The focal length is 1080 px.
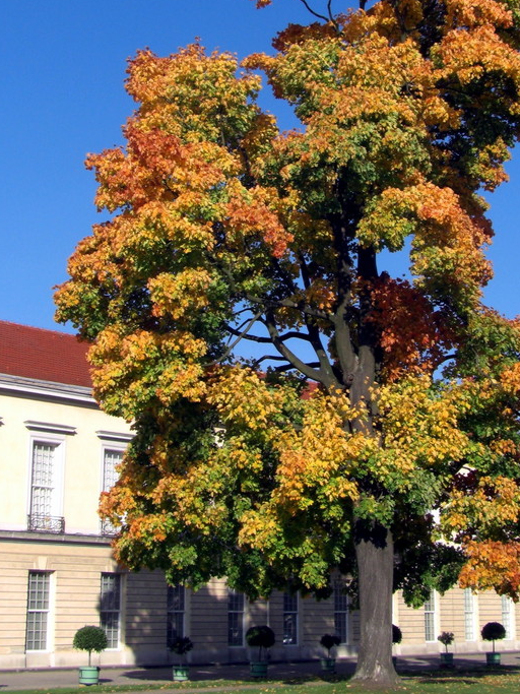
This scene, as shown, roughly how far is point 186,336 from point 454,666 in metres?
19.8

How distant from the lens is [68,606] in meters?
36.7

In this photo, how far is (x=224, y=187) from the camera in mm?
21006

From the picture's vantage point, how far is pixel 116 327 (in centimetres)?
2134

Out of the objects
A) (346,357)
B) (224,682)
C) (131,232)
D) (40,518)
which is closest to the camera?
(131,232)

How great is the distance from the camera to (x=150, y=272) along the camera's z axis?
20482mm

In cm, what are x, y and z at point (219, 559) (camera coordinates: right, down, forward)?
(-83, 444, 2295)

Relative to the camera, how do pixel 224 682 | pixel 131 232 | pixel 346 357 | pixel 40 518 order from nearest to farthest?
1. pixel 131 232
2. pixel 346 357
3. pixel 224 682
4. pixel 40 518

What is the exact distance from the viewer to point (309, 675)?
98.9 feet

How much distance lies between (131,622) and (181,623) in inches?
88.4

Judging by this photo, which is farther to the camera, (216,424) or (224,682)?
(224,682)

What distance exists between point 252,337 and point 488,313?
517cm

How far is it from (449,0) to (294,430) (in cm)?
961

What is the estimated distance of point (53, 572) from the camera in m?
36.5

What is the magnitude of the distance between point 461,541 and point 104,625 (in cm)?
1936

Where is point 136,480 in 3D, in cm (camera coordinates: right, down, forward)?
(-255, 275, 2267)

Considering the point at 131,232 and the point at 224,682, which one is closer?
the point at 131,232

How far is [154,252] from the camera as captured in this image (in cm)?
1988

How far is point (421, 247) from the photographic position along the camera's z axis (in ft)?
67.5

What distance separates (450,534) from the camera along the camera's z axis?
69.5 ft

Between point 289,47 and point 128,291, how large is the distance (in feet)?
21.1

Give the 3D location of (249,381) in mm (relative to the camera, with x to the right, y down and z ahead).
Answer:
(-201, 654, 20669)
